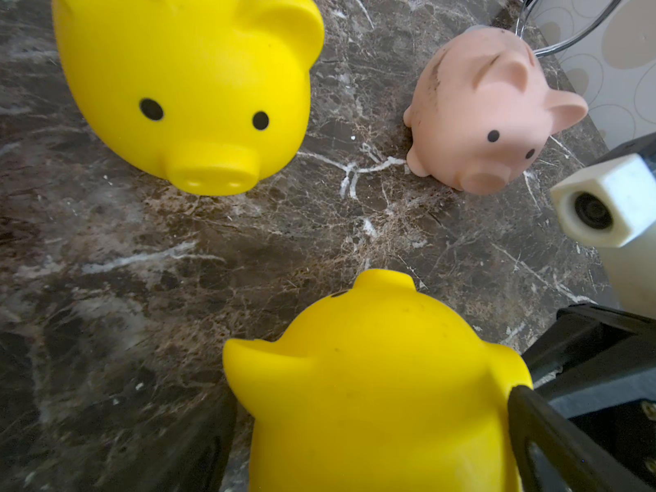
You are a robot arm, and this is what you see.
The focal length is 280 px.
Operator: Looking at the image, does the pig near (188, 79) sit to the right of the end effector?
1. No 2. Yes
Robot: 1.
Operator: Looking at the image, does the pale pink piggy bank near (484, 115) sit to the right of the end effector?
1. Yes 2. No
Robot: 1.
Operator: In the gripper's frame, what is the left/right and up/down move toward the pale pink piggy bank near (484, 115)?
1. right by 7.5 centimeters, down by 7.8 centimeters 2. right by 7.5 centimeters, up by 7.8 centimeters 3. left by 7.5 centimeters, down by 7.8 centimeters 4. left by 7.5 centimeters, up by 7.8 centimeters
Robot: 2.
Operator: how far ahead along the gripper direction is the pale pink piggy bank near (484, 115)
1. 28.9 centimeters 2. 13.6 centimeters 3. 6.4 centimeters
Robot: 2.
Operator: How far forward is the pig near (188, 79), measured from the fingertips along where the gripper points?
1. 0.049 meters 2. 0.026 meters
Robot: 1.
